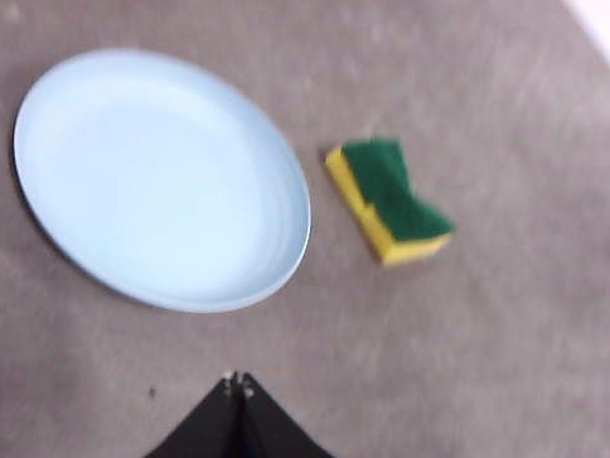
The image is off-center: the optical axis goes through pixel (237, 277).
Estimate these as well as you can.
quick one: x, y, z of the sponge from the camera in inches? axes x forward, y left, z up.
17.1, -5.0, 1.4
